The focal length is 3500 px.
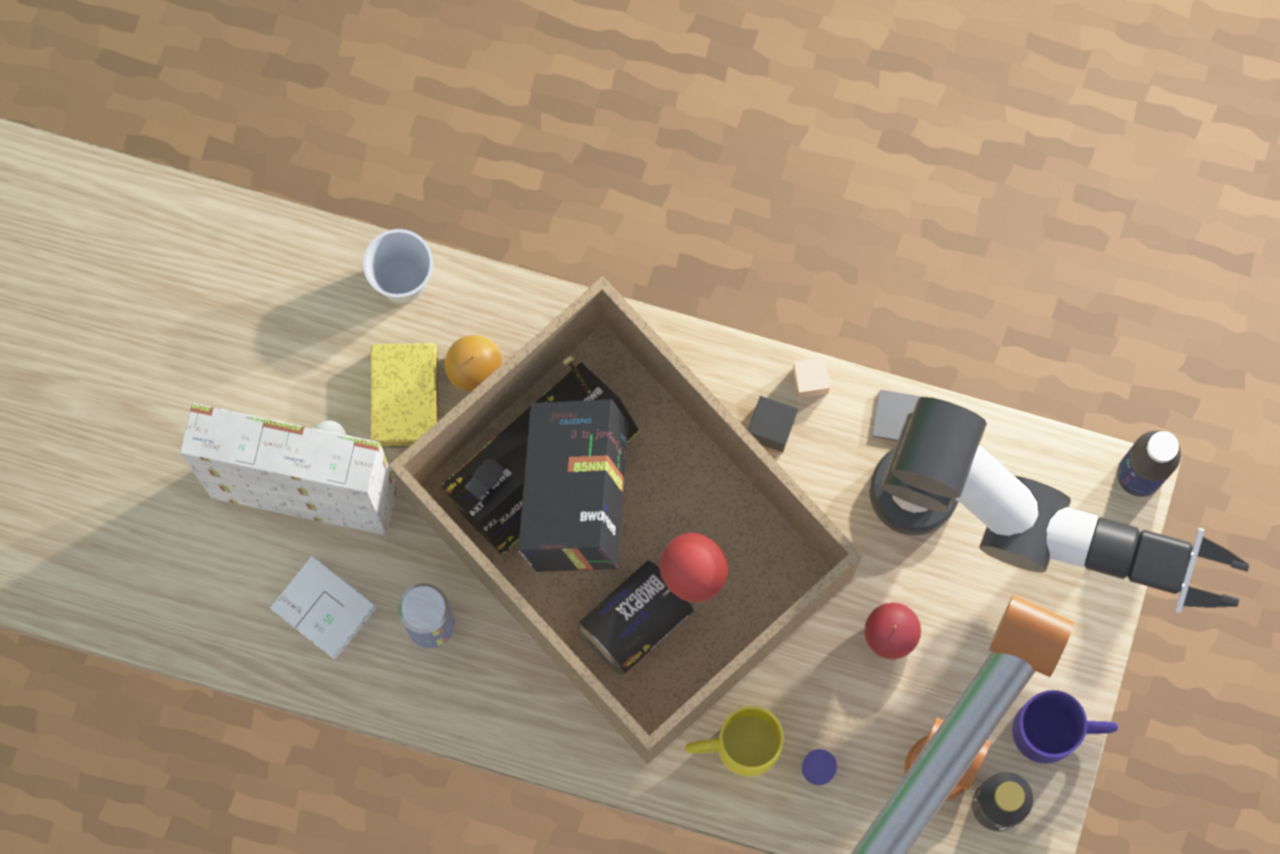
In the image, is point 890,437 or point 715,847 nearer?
point 890,437

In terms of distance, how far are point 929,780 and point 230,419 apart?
2.782ft

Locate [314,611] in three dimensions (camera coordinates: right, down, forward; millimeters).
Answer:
(-349, 198, 3748)

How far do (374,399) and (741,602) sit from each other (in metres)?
0.453

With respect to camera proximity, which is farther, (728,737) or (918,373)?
(918,373)

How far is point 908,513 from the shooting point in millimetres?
3764

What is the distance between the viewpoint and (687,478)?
12.475 feet

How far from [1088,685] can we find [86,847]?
1.499 meters

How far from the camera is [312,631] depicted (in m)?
3.744

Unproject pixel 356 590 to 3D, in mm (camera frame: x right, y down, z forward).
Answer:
(-306, 177, 3781)

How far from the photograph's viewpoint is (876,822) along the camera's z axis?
10.351ft

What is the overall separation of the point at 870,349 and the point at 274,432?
4.550 ft

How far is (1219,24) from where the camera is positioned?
4820 mm

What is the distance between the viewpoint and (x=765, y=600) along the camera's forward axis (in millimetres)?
3778

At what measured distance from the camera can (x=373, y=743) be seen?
4.632 metres

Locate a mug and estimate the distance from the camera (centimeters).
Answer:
(1053,726), 375.3 centimeters

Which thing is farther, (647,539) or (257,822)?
(257,822)

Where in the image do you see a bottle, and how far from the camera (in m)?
[1149,463], 3.671 m

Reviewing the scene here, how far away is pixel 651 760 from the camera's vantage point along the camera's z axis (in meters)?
3.736
